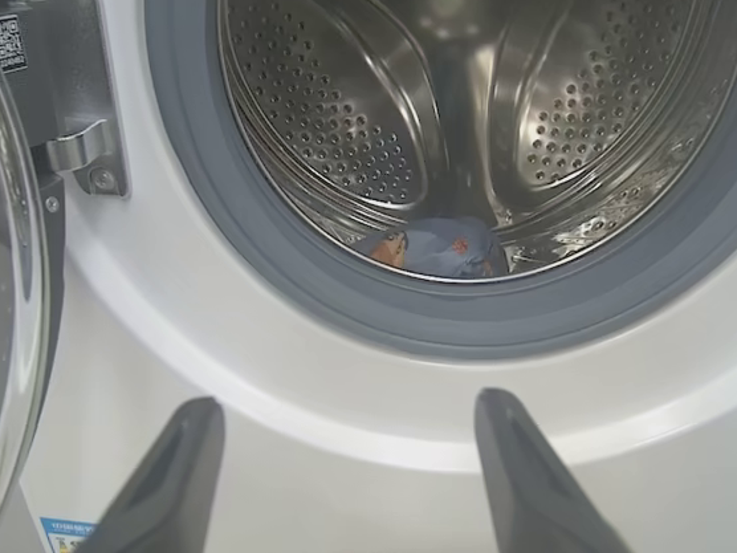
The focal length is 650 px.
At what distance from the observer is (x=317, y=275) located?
406mm

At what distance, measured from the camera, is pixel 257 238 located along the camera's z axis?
39.6 centimetres

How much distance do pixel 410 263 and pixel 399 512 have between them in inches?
7.18

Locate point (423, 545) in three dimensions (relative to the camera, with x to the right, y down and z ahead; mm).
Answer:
(41, 203, 479)

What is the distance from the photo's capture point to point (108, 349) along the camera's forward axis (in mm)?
417

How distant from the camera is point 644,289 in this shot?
14.95 inches

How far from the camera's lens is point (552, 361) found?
16.24 inches

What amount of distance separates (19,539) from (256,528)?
237 millimetres

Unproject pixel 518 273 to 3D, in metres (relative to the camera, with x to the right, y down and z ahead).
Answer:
(0.096, -0.001, 0.427)

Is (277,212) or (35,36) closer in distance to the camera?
(35,36)

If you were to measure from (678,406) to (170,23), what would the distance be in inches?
14.31

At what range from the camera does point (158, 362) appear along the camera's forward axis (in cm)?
42.1

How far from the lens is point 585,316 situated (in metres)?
0.39

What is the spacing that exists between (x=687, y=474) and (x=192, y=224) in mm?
357

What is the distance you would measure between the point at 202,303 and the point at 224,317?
0.02 metres

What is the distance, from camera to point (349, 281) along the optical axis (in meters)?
0.41

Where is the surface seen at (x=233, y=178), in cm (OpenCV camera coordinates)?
(-7.7, -5.5, 38.0)

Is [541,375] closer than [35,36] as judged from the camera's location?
No

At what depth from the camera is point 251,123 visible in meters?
0.41

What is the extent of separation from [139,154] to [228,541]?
302 millimetres
